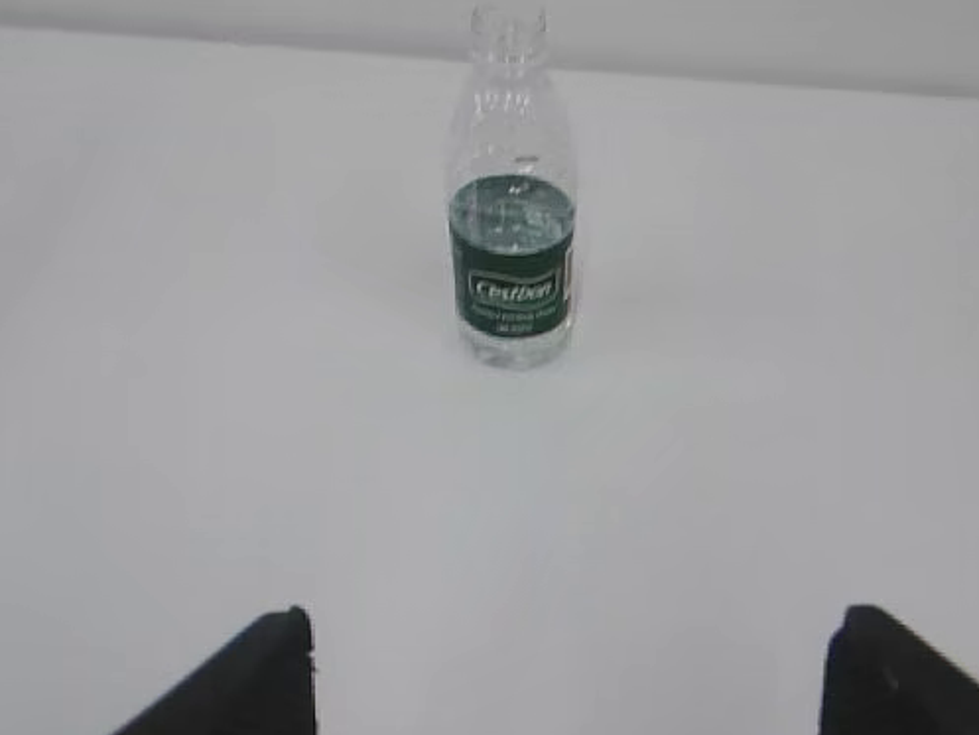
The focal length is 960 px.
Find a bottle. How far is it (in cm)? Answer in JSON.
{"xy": [513, 162], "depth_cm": 40.0}
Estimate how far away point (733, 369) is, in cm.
48.3
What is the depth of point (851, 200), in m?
0.573
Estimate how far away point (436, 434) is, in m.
0.449
